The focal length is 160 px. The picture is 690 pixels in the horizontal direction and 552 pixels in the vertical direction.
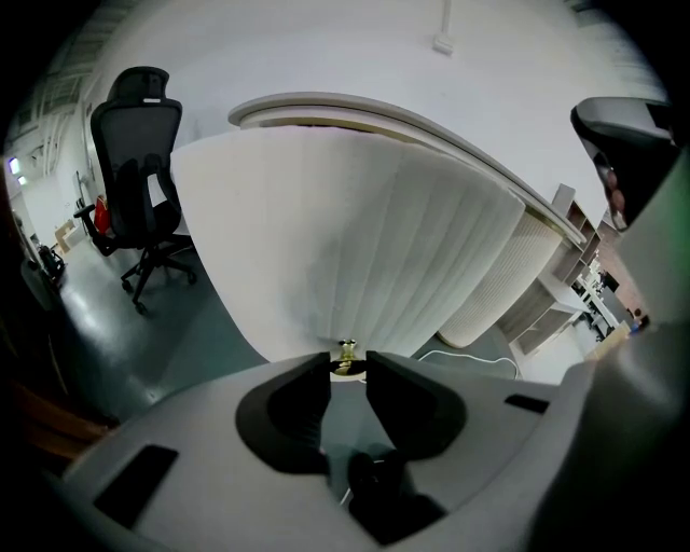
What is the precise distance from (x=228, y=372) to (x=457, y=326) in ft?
3.329

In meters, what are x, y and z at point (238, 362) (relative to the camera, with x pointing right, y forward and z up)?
(-0.441, 0.547, -0.358)

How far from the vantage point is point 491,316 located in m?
0.540

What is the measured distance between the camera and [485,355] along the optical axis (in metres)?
0.698

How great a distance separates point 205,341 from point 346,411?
0.676 meters

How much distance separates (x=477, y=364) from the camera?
0.656 meters

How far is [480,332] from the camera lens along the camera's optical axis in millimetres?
611

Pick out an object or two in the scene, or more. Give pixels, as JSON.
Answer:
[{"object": "little brass knob", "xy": [346, 348]}]

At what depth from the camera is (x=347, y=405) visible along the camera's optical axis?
1.685 feet

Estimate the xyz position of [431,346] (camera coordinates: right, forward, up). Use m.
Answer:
(0.427, 0.721, -0.356)

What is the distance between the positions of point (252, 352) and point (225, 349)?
12.7cm

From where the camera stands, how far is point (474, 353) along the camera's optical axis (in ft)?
2.311

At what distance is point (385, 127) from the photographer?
0.155 m

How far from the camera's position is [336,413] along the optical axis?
0.491 m
